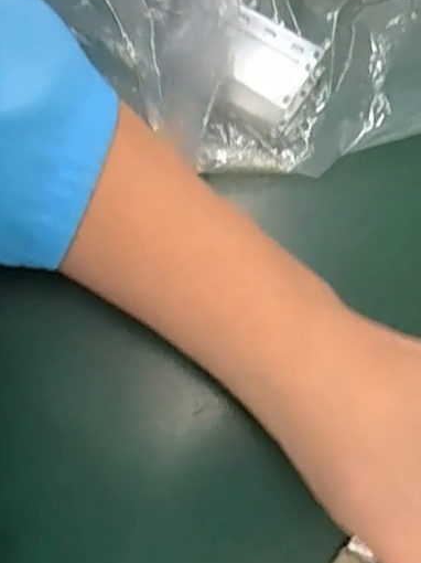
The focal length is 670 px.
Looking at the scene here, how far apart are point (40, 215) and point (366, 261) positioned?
14.1cm

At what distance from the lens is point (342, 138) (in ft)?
0.86

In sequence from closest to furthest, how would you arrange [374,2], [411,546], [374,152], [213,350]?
[411,546] → [213,350] → [374,152] → [374,2]

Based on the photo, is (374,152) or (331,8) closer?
(374,152)

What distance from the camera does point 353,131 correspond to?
262 mm

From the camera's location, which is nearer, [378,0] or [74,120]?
[74,120]

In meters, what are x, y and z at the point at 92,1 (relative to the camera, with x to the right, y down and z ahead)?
(-0.051, -0.120, 0.283)

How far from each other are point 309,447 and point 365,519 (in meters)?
0.03

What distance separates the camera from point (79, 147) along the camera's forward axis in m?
0.21

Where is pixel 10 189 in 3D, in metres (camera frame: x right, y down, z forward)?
(-0.060, -0.028, 0.202)

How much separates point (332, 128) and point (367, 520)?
5.93 inches

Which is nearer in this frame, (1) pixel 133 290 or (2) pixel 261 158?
(1) pixel 133 290

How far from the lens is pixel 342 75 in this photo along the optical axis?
0.28m

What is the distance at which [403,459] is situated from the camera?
186 mm

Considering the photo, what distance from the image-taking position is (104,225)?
8.21 inches

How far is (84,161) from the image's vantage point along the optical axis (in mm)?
208

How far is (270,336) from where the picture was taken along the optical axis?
0.648 ft

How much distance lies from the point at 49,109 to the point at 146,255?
0.05m

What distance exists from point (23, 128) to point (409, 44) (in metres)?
0.17

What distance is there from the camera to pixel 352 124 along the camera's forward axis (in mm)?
263

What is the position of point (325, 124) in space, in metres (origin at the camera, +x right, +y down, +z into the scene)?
(0.047, -0.064, 0.268)

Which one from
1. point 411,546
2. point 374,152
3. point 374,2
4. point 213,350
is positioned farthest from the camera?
point 374,2
